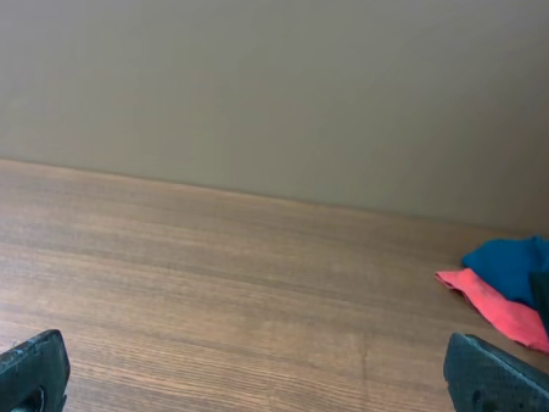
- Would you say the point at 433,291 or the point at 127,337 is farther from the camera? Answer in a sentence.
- The farther one is the point at 433,291.
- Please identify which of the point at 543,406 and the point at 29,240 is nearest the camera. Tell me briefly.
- The point at 543,406, by the look of it.
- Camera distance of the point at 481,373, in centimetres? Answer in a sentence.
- The camera is 8.2cm from the point at 481,373.
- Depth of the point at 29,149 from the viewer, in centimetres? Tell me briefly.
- Approximately 62.8cm.
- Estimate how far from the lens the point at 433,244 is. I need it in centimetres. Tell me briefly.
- Depth: 54.9cm.
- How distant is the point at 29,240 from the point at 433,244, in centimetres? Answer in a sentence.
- It comes to 51.2cm.
